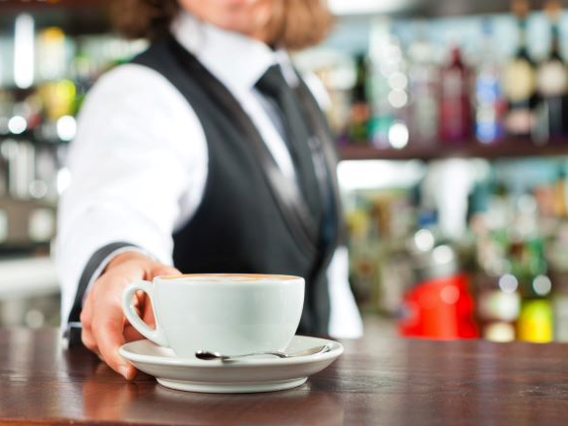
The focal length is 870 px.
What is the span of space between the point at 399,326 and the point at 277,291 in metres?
1.88

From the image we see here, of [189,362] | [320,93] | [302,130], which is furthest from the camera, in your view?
[320,93]

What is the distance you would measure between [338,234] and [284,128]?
0.18 m

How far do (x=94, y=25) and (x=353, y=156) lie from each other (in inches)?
44.7

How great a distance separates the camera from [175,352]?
0.59 meters

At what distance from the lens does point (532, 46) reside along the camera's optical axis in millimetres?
2513

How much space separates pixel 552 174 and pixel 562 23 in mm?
440

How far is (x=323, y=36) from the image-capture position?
1.69 metres

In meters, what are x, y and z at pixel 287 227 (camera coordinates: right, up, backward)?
(0.01, -0.02, -1.19)

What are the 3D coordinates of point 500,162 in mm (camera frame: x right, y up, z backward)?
(647, 150, -2607)

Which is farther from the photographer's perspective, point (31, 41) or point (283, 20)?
point (31, 41)

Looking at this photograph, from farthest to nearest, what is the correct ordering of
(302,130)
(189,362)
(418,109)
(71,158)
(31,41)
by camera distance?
(31,41) → (418,109) → (302,130) → (71,158) → (189,362)

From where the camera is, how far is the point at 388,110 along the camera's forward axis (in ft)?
8.20

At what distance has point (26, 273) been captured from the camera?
2638 mm

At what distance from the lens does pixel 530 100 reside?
8.07ft

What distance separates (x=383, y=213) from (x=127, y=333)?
197 centimetres

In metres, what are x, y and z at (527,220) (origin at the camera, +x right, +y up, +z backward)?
(0.70, -0.02, -2.50)

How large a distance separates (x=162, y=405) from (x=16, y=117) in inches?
106

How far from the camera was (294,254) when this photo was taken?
47.4 inches

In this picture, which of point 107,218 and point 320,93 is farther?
point 320,93

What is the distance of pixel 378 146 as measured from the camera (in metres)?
2.45

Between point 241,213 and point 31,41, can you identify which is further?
point 31,41

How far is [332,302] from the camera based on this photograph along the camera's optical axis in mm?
1370
